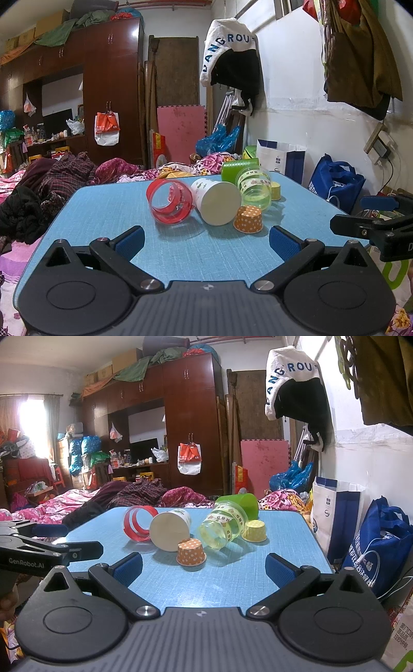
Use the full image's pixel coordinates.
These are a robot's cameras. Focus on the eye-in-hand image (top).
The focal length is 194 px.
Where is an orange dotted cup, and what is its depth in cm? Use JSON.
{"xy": [248, 219], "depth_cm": 28.7}
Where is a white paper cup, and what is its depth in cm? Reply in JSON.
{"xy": [218, 201], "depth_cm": 29.5}
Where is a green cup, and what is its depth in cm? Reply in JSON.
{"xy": [238, 166], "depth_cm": 42.2}
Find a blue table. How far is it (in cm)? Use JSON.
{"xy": [108, 207], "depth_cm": 35.6}
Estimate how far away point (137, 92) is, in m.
2.003
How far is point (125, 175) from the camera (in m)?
1.228
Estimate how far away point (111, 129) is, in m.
2.031
